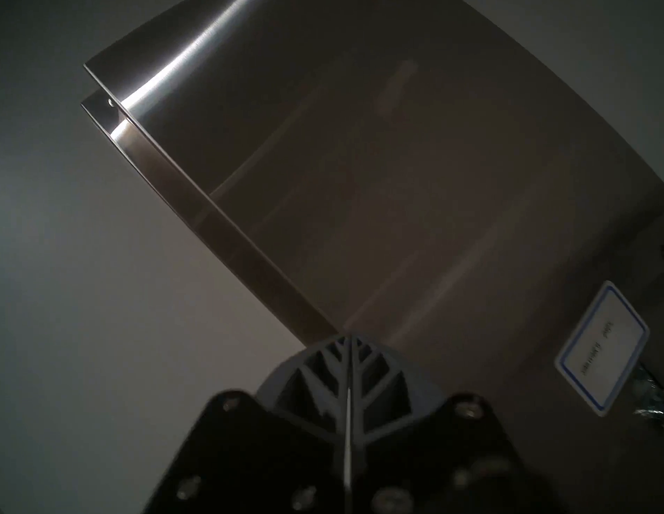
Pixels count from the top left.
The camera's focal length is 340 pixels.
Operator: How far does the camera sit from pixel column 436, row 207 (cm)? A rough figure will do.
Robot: around 22 centimeters
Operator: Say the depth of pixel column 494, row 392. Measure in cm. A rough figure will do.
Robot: around 20 centimeters
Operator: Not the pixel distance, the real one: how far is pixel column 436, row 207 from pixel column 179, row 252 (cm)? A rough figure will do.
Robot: around 23 centimeters
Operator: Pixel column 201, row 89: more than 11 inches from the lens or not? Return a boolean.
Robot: false
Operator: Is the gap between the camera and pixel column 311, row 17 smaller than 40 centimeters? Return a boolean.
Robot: true
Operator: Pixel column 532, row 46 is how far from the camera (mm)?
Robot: around 364 millimeters
